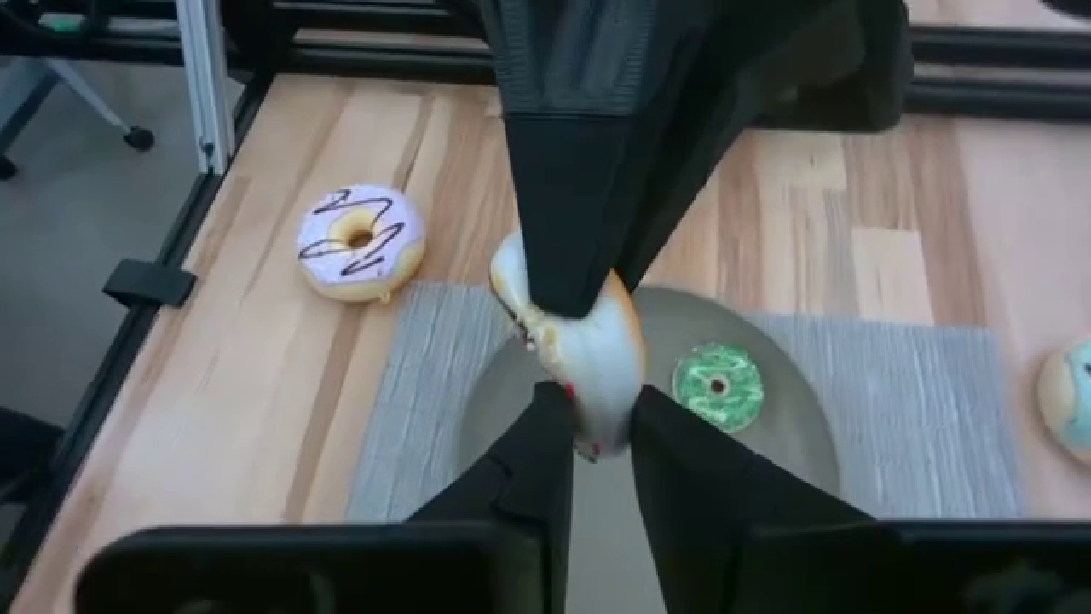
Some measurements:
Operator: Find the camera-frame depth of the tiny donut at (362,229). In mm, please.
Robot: Its depth is about 358 mm.
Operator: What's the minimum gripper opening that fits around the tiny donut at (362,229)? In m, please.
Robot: Somewhere near 0.080 m.
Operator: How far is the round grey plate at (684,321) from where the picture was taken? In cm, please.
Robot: About 32.5 cm.
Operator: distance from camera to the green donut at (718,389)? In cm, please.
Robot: Maybe 30.3 cm.
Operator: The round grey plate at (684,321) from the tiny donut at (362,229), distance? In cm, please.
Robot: 21.2 cm
